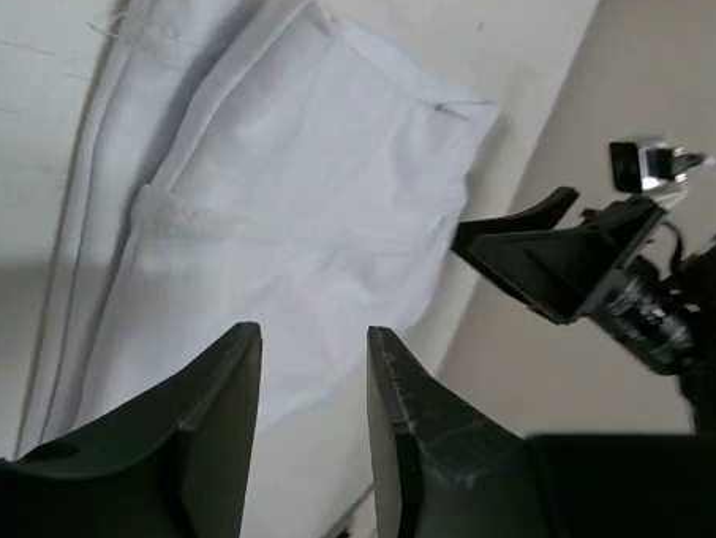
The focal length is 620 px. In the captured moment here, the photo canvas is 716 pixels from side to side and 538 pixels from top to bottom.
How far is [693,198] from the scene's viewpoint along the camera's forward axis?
0.688 metres

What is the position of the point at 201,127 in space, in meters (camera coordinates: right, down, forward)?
(-0.038, -0.035, 0.150)

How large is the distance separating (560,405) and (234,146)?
0.714m

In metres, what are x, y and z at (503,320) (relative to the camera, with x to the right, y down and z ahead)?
(0.186, 0.065, 0.801)

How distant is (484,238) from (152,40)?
13.17 inches

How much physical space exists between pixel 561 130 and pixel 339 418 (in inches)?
18.12

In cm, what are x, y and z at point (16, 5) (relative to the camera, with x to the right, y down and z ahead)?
(-6.3, -4.9, 11.2)

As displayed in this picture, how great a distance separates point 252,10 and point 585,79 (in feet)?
2.148

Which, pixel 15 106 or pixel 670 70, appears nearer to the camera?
pixel 15 106

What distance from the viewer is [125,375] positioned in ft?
0.594

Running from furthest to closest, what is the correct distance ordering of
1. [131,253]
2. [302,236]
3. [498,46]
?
1. [498,46]
2. [302,236]
3. [131,253]

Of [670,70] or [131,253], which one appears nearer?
[131,253]

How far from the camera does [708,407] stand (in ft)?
1.541

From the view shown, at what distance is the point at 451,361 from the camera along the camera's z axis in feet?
2.740

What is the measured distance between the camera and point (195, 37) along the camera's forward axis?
0.470 ft

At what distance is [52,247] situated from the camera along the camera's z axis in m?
0.146

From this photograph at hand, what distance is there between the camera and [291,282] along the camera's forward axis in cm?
26.0

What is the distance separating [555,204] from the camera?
0.532 m

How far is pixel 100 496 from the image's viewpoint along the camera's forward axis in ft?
0.187

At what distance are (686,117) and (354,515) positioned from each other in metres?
0.587

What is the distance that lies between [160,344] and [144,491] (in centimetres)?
12.9

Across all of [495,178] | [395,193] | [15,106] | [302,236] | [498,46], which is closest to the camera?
[15,106]

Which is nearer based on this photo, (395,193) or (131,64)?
(131,64)
